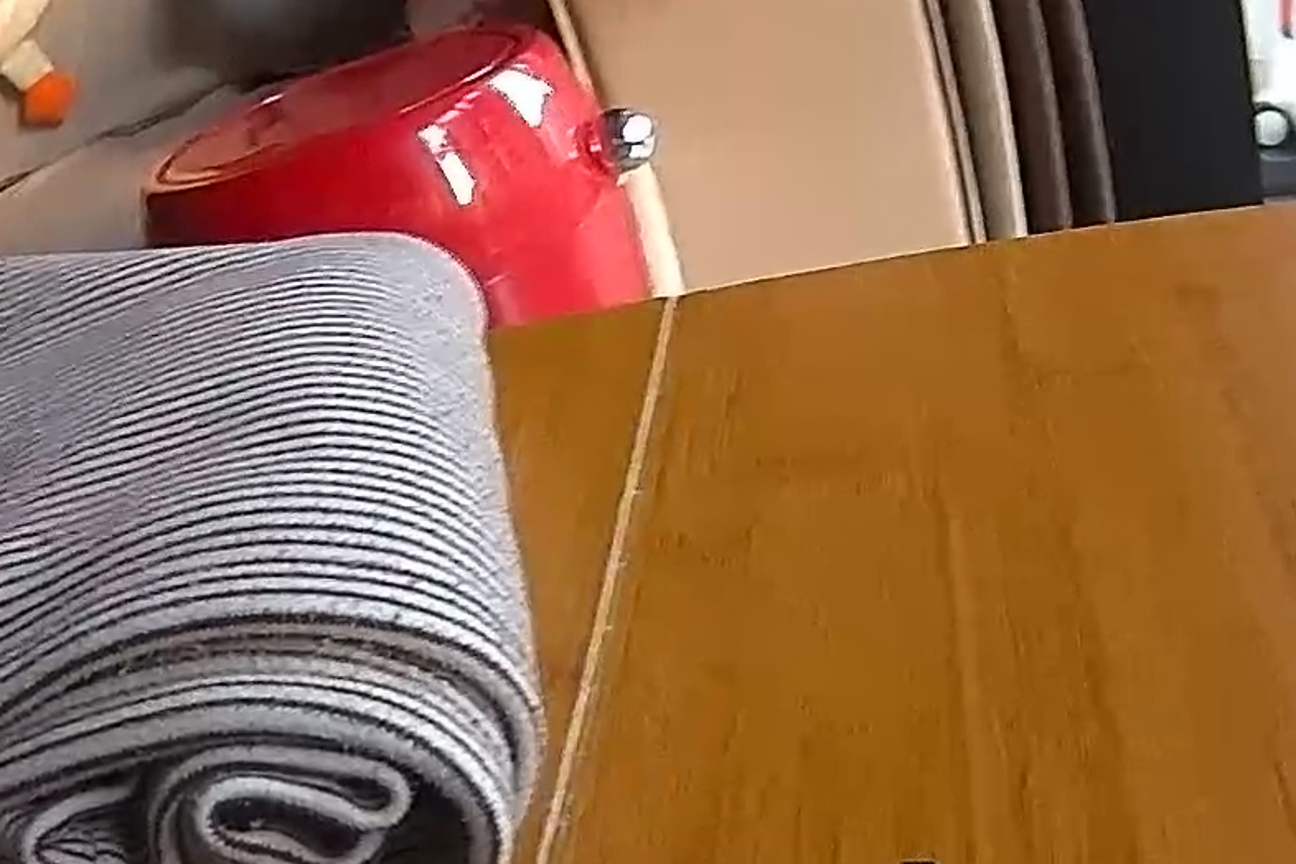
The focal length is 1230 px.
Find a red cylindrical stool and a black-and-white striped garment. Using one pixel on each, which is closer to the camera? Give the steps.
Red cylindrical stool: pixel (469, 140), depth ≈ 55.2 cm
Black-and-white striped garment: pixel (129, 572), depth ≈ 16.7 cm
Comparison: 16.7 < 55.2
Closer: black-and-white striped garment
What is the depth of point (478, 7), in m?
0.803
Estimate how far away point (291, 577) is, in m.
0.158
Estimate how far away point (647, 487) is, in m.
0.263
